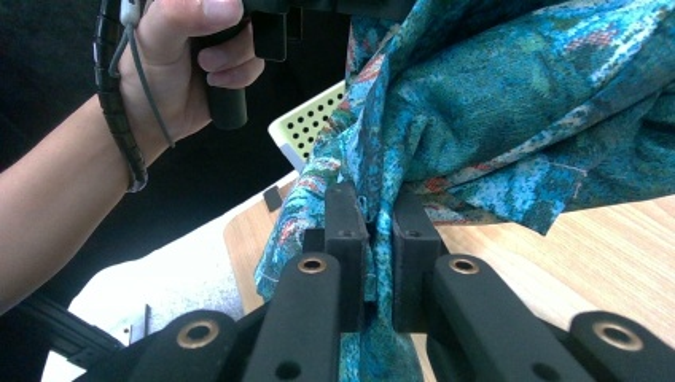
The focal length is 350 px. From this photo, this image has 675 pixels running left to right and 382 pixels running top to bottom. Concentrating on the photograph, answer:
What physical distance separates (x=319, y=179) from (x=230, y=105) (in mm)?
146

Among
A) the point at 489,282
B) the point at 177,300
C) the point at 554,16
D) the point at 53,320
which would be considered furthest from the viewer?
the point at 177,300

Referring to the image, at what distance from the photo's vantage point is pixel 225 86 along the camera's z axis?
217mm

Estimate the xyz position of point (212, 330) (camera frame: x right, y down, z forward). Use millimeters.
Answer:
(-21, 24, 59)

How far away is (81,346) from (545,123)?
1423mm

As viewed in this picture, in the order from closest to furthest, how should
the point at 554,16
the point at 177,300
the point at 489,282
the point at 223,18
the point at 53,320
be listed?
the point at 489,282 < the point at 554,16 < the point at 223,18 < the point at 53,320 < the point at 177,300

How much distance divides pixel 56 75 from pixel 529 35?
3.582ft

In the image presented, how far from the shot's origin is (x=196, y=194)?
1.16m

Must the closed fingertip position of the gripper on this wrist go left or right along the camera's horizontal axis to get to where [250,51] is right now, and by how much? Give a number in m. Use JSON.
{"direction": "left", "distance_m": 0.060}

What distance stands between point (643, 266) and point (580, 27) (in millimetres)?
227

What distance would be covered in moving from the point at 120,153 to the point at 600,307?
1.118ft

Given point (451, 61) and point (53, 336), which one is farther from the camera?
point (53, 336)

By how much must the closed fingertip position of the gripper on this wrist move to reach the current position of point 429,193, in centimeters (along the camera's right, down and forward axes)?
(2.2, -0.8, 0.3)

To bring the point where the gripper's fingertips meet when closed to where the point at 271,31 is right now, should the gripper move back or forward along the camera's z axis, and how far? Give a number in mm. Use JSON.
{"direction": "forward", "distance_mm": 78}

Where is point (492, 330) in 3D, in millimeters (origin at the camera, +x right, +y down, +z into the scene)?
(25, 22, 54)

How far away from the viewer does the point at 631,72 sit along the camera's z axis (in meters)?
0.09

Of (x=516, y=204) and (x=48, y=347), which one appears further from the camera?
(x=48, y=347)

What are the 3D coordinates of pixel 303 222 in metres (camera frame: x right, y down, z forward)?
(-0.010, 0.009, 0.103)

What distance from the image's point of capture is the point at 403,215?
0.292 ft

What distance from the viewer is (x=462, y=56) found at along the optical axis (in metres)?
0.10

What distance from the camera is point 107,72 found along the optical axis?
7.64 inches

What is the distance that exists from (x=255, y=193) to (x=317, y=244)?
1193 millimetres

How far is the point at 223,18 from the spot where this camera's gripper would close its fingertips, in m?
0.11

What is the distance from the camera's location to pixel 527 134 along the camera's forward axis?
96 millimetres

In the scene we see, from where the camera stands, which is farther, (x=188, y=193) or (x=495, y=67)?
(x=188, y=193)

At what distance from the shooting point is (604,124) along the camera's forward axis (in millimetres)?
96

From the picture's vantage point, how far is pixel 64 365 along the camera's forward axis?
43.72 inches
